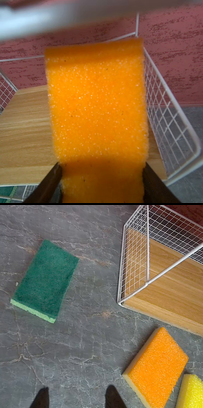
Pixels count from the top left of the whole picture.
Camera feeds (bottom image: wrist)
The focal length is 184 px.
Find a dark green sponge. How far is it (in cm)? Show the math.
Pixel: (45, 281)
Edges: (31, 313), (63, 249)
Size in the image = sqrt((63 - 31)**2 + (313 - 249)**2) = 72 px
Physical size ~ 11.7 cm
Distance from the camera = focal length * physical size / size in the image = 184 * 11.7 / 72 = 29.9 cm
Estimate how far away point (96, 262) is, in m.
0.36
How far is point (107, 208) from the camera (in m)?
0.44
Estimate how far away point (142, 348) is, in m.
0.31
